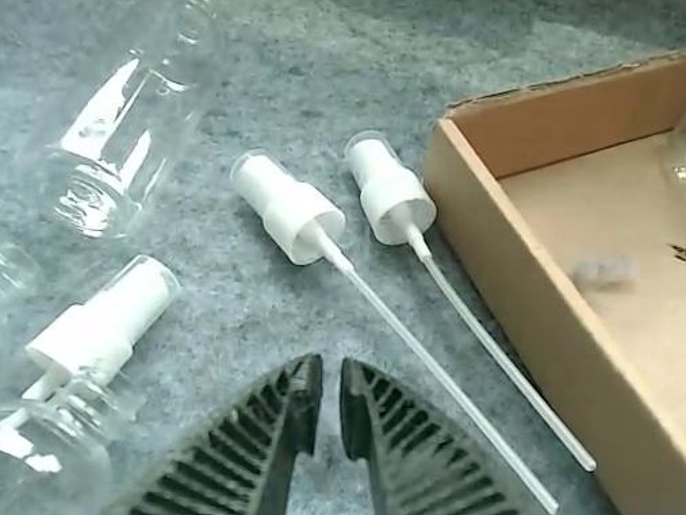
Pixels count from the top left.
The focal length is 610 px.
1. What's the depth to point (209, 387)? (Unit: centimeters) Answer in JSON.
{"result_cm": 18.2}
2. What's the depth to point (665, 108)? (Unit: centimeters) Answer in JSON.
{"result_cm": 24.3}
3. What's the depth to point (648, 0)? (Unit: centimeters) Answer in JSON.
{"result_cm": 31.7}
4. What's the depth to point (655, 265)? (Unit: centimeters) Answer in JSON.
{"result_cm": 21.4}
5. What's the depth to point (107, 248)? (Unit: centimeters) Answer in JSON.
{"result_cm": 20.8}
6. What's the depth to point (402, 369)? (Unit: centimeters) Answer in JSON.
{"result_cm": 18.7}
